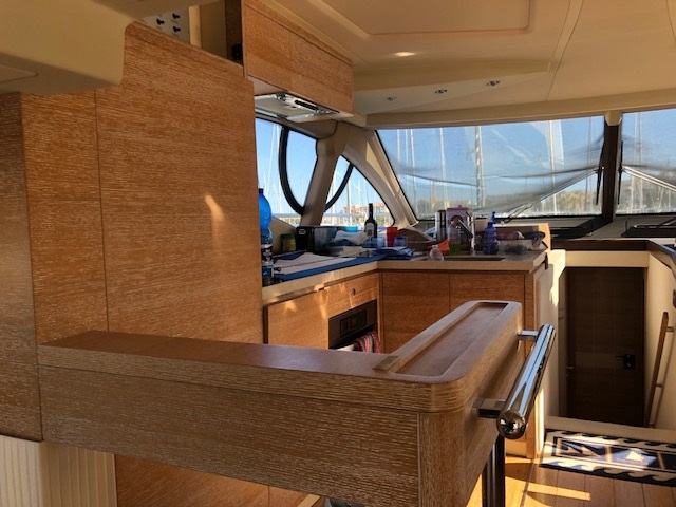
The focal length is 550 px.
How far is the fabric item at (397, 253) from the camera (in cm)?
310.0
